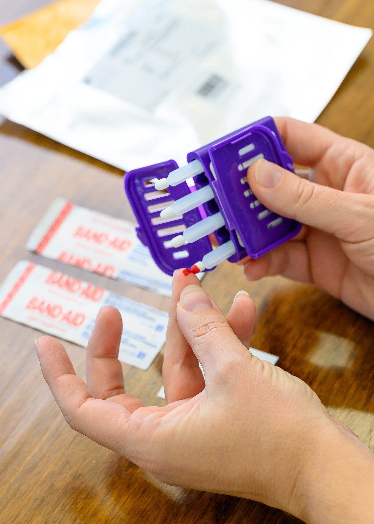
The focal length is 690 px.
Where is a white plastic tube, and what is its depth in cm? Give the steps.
Position in the image: (199, 230)
Endpoints: (171, 244), (222, 217)
Apparent size = √((222 − 171)² + (244 − 217)²) = 58 px
True size ≈ 2.7 cm
Distance from the camera = focal length × true size / apparent size = 690 × 2.7 / 58 = 32.1 cm
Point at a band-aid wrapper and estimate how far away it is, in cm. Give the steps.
Position in the image: (97, 245)
Endpoints: (39, 220), (171, 279)
Apparent size = √((171 − 39)² + (279 − 220)²) = 145 px
True size ≈ 8.5 cm
Distance from the camera = focal length × true size / apparent size = 690 × 8.5 / 145 = 40.4 cm
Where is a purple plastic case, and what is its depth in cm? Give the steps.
Position in the image: (226, 199)
Endpoints: (138, 236), (292, 162)
Apparent size = √((292 − 138)² + (236 − 162)²) = 171 px
True size ≈ 8.4 cm
Distance from the camera = focal length × true size / apparent size = 690 × 8.4 / 171 = 33.9 cm
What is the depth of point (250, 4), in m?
0.510
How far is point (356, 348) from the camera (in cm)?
35.3
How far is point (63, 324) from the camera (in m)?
0.377
